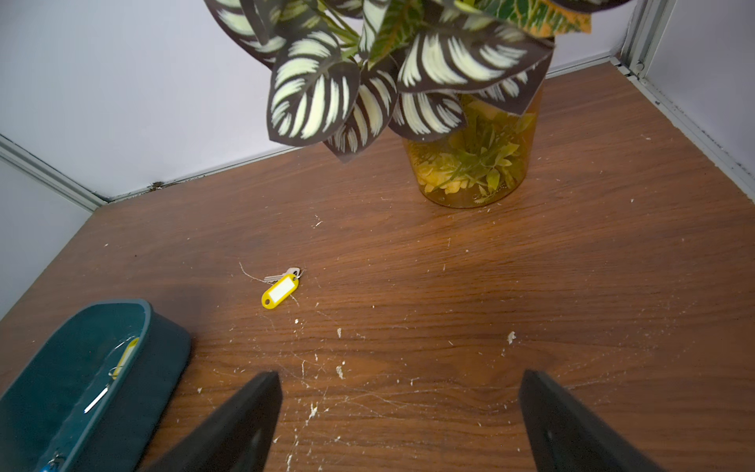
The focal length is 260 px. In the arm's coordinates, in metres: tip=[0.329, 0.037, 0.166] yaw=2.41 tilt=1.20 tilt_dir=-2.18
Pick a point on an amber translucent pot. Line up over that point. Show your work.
Amber translucent pot: at (470, 168)
Where the gripper would land: (457, 441)
Error right in the picture ≈ 0.055 m
Error up in the picture ≈ 0.208 m
Picture right, in the arm's axes = (cos(yaw), sin(yaw)) = (cos(2.41), sin(2.41)) = (-0.744, 0.668)
Picture up, in the arm's axes = (-sin(yaw), cos(yaw)) = (-0.668, -0.744)
Move = error right × picture right + error up × picture up = 0.055 × (-0.744, 0.668) + 0.208 × (-0.668, -0.744) = (-0.180, -0.118) m
Goal = tip + move = (0.329, 0.037) + (-0.180, -0.118) = (0.149, -0.081) m
Distance to move = √((-0.180)² + (-0.118)²) = 0.215 m
Lined up before moving (within 0.02 m)? 0.215 ≥ 0.02, so no
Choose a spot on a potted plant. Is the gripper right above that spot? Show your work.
Potted plant: at (439, 72)
Where the gripper would land: (457, 441)
Error right in the picture ≈ 0.033 m (measured in the arm's xy plane; from this camera angle, the point appears left of the landing spot)
Error up in the picture ≈ 0.096 m
Picture right, in the arm's axes = (cos(yaw), sin(yaw)) = (cos(2.41), sin(2.41)) = (-0.744, 0.668)
Picture up, in the arm's axes = (-sin(yaw), cos(yaw)) = (-0.668, -0.744)
Move = error right × picture right + error up × picture up = 0.033 × (-0.744, 0.668) + 0.096 × (-0.668, -0.744) = (-0.089, -0.049) m
Goal = tip + move = (0.329, 0.037) + (-0.089, -0.049) = (0.240, -0.012) m
Distance to move = √((-0.089)² + (-0.049)²) = 0.102 m
Lined up (within 0.02 m)? 0.102 ≥ 0.02, so no
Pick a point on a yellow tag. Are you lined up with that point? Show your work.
Yellow tag: at (284, 287)
Where the gripper would land: (457, 441)
Error right in the picture ≈ -0.187 m
Error up in the picture ≈ 0.149 m
Picture right, in the arm's axes = (cos(yaw), sin(yaw)) = (cos(2.41), sin(2.41)) = (-0.744, 0.668)
Picture up, in the arm's axes = (-sin(yaw), cos(yaw)) = (-0.668, -0.744)
Move = error right × picture right + error up × picture up = -0.187 × (-0.744, 0.668) + 0.149 × (-0.668, -0.744) = (0.040, -0.236) m
Goal = tip + move = (0.329, 0.037) + (0.040, -0.236) = (0.369, -0.199) m
Distance to move = √(0.040² + (-0.236)²) = 0.239 m
Lined up (within 0.02 m)? 0.239 ≥ 0.02, so no
